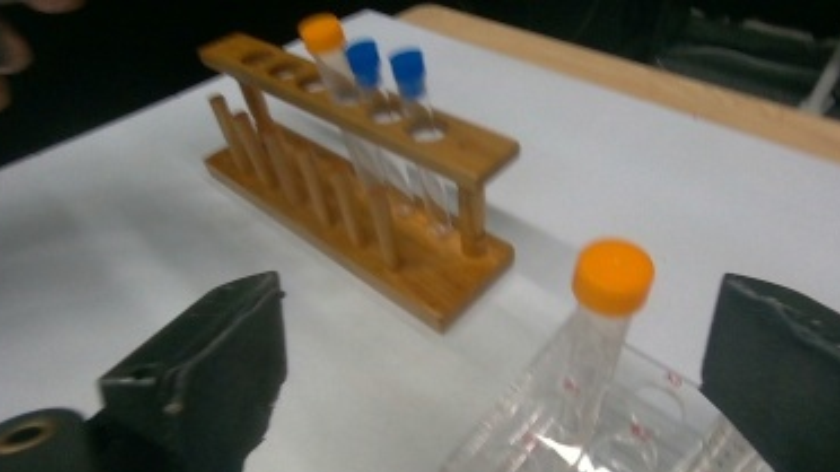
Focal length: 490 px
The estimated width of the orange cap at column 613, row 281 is 2.0 cm.
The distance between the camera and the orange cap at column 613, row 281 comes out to 13.1 cm.
